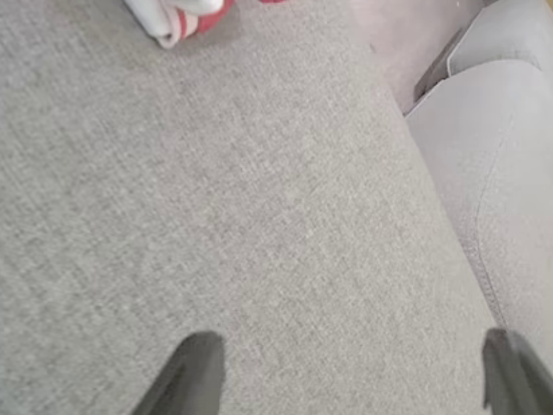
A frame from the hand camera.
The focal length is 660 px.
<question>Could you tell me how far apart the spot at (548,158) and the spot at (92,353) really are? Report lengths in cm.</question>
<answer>97.1</answer>
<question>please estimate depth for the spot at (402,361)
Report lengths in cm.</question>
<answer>24.5</answer>
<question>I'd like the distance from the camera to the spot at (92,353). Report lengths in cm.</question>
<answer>13.9</answer>
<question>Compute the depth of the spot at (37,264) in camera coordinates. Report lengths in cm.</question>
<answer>13.7</answer>
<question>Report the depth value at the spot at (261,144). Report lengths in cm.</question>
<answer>21.9</answer>
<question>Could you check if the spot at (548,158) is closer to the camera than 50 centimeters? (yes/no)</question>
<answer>No</answer>
